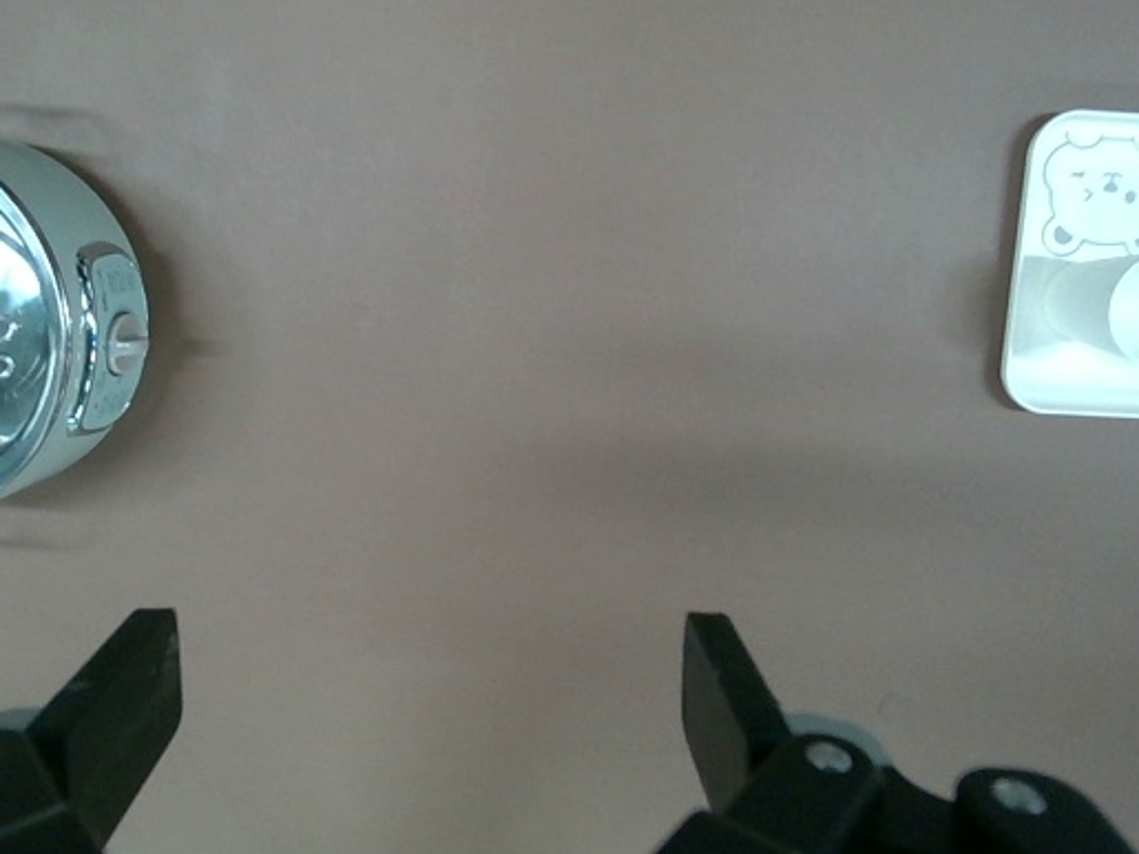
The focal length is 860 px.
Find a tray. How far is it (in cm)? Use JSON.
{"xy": [1093, 375], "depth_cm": 63.3}
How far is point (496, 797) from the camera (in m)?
0.665
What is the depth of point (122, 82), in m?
0.606
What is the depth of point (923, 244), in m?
0.628
